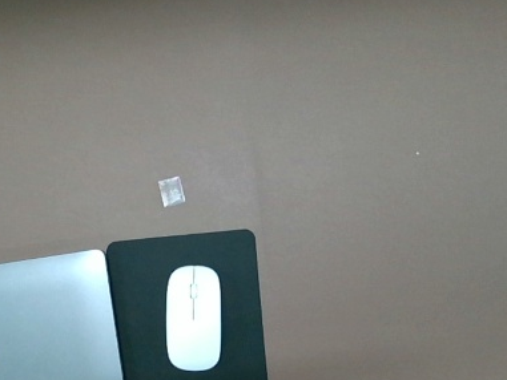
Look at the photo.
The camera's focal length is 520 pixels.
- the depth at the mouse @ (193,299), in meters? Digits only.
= 0.555
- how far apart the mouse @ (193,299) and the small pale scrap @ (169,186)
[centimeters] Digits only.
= 12.5
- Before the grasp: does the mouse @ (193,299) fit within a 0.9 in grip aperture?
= no
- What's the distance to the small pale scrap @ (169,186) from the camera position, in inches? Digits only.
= 22.0
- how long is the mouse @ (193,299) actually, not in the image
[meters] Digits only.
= 0.114
